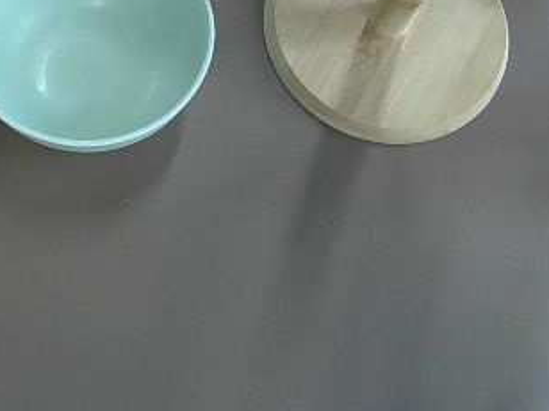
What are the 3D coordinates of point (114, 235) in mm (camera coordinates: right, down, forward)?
(-88, 17, 449)

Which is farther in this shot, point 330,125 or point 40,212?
point 330,125

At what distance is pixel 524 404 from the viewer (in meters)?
0.463

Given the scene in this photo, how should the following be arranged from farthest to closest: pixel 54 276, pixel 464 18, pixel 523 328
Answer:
pixel 464 18 → pixel 523 328 → pixel 54 276

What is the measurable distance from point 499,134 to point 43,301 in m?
0.282

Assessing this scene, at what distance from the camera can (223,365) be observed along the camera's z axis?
441 mm

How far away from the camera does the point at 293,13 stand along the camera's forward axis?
49.3 cm

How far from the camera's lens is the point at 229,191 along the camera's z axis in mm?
468

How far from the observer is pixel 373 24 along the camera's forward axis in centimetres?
48.9

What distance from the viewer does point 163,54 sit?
1.503 ft

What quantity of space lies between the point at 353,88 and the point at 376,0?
5.4cm

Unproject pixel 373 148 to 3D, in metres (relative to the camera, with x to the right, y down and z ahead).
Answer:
(0.058, -0.034, 0.490)

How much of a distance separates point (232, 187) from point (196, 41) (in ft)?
0.282

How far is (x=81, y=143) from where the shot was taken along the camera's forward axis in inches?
15.75

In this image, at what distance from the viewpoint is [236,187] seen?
1.539 ft

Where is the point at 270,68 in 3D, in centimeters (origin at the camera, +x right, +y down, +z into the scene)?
(-0.3, -8.3, 49.3)

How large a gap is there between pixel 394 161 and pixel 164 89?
14.2cm

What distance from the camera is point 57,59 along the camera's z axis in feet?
1.508

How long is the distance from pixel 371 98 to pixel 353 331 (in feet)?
0.440

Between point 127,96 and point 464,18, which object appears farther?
point 464,18

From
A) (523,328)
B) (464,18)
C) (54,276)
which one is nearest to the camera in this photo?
(54,276)

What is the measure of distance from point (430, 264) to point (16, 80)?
252mm

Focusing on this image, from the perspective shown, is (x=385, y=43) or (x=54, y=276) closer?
(x=54, y=276)
